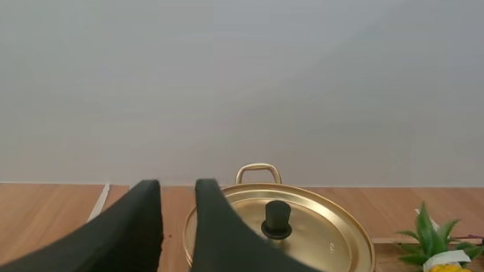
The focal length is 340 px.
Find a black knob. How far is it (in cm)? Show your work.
Location: (277, 227)
Endpoints: (276, 200), (276, 239)
Size in the image = 239 - 200 = 39 px
True size ≈ 3.4 cm
Depth = focal length * true size / size in the image = 340 * 3.4 / 39 = 29.6 cm
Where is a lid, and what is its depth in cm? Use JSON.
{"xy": [327, 239], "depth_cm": 30.9}
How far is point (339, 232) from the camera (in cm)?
32.2
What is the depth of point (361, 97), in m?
0.48
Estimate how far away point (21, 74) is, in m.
0.46
